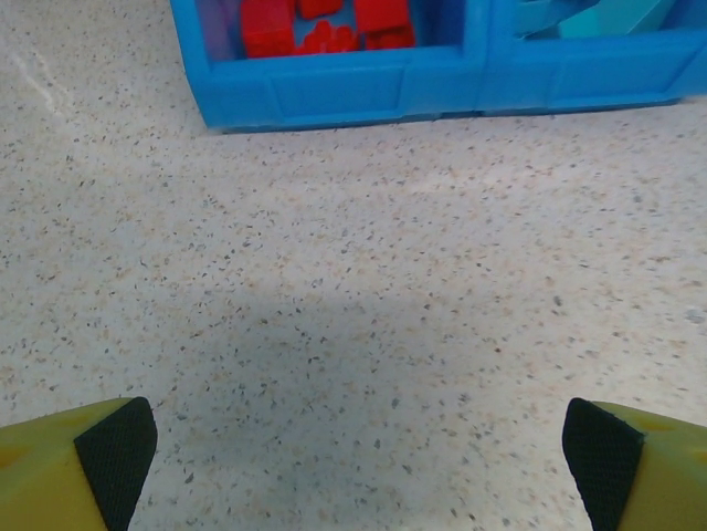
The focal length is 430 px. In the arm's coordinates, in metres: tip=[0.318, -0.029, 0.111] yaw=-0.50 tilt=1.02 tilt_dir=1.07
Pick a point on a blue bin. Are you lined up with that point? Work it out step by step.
Blue bin: at (472, 65)
Spot straight below the gripper: (361, 471)
Gap right in the image ≈ 0.056 m
Gap up in the image ≈ 0.179 m
Image right, in the arm's axes = (cos(yaw), sin(yaw)) = (cos(-0.50), sin(-0.50)) = (0.878, -0.479)
Image up, in the arm's axes = (-sin(yaw), cos(yaw)) = (0.479, 0.878)
Move = gap right × image right + gap up × image up = 0.056 × (0.878, -0.479) + 0.179 × (0.479, 0.878) = (0.135, 0.130) m
Target = tip + move = (0.318, -0.029) + (0.135, 0.130) = (0.453, 0.101) m
Distance to move = √(0.135² + 0.130²) = 0.187 m
Lined up (within 0.02 m)? 0.187 ≥ 0.02, so no
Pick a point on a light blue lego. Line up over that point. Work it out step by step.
Light blue lego: at (612, 17)
Spot straight below the gripper: (361, 471)
Gap right in the image ≈ 0.160 m
Gap up in the image ≈ 0.260 m
Image right, in the arm's axes = (cos(yaw), sin(yaw)) = (cos(-0.50), sin(-0.50)) = (0.878, -0.479)
Image up, in the arm's axes = (-sin(yaw), cos(yaw)) = (0.479, 0.878)
Move = gap right × image right + gap up × image up = 0.160 × (0.878, -0.479) + 0.260 × (0.479, 0.878) = (0.265, 0.152) m
Target = tip + move = (0.318, -0.029) + (0.265, 0.152) = (0.583, 0.123) m
Distance to move = √(0.265² + 0.152²) = 0.305 m
Lined up already (within 0.02 m)? 0.305 ≥ 0.02, so no
